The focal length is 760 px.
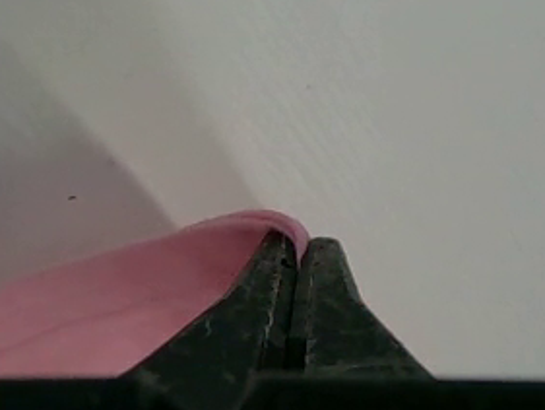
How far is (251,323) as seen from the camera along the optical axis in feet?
0.327

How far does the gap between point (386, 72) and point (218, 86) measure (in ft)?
0.209

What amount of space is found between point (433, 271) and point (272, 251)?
0.157 m

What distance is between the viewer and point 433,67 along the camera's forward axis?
0.885 feet

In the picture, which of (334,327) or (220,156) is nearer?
(334,327)

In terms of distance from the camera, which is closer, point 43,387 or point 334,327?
point 43,387

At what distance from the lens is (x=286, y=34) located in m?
0.241

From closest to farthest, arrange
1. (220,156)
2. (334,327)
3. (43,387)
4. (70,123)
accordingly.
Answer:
1. (43,387)
2. (334,327)
3. (70,123)
4. (220,156)

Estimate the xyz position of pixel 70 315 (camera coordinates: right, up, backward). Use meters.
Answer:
(-0.057, -0.031, -0.225)

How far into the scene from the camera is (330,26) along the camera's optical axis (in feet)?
0.814

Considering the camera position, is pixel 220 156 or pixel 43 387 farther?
pixel 220 156

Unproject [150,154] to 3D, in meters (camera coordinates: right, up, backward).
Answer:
(-0.035, 0.015, -0.224)

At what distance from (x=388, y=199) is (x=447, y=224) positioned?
0.029 metres

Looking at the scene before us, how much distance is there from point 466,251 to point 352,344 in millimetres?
205

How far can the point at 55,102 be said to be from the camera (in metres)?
0.210

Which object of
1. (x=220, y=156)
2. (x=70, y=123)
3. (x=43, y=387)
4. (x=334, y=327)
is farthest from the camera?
(x=220, y=156)

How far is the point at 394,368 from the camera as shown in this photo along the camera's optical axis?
0.083 m

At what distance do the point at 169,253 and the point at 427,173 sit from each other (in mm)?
101

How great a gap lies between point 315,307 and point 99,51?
0.441 ft

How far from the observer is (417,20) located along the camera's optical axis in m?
0.265

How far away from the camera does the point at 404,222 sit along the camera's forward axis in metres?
0.271

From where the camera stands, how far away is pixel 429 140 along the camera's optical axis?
27.3cm

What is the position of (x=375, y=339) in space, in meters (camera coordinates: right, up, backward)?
(0.013, -0.016, -0.093)
